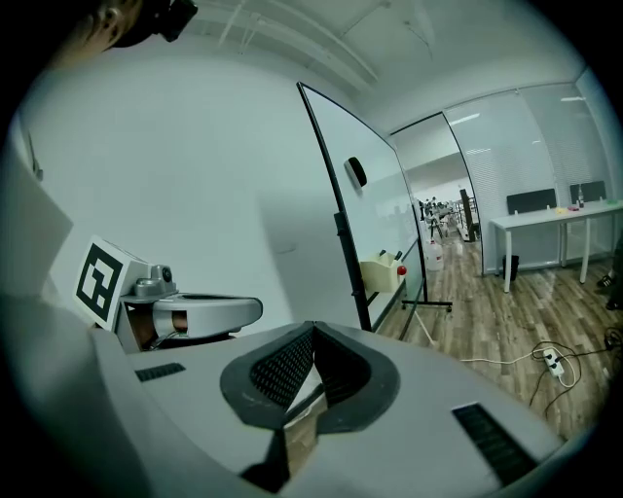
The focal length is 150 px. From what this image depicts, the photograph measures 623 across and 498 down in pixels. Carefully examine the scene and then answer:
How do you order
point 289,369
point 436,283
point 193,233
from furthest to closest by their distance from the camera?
point 436,283 → point 193,233 → point 289,369

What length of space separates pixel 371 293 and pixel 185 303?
485 millimetres

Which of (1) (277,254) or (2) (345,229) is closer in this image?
(2) (345,229)

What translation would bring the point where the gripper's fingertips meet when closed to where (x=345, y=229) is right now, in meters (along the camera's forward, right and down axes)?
(0.316, 0.102, -0.108)

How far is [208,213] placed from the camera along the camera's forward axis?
58.1 centimetres

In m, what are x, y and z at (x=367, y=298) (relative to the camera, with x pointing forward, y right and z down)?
(0.459, 0.183, 0.168)

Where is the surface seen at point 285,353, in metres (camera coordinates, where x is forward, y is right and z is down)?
(0.069, -0.015, 0.058)

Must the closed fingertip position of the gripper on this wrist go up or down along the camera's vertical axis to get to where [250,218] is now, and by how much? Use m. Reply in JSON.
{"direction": "up", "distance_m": 0.202}

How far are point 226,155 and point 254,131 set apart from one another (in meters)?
0.272

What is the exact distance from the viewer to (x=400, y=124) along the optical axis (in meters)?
1.665

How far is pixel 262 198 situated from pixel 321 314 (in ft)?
2.680

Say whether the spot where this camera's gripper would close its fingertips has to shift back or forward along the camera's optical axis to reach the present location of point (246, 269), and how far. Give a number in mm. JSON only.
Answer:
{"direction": "forward", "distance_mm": 569}

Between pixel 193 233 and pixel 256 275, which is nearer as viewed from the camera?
pixel 193 233

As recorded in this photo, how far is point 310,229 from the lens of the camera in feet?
3.106

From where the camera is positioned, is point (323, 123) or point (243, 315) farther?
point (323, 123)

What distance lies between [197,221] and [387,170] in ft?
3.671

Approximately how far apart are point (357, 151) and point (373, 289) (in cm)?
59.1

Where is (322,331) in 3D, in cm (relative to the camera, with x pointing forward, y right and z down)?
(8.9, 0.7, 5.5)

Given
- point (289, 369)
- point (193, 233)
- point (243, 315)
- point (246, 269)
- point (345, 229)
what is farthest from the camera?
point (246, 269)

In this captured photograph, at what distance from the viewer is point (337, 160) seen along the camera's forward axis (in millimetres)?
455

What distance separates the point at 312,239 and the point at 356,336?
0.881m

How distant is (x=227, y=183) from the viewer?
638 mm

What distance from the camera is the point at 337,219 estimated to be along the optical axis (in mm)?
432

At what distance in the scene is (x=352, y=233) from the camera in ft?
1.480

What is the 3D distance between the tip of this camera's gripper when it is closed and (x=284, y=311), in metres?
0.757

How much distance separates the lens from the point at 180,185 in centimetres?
50.1

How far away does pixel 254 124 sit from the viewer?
740mm
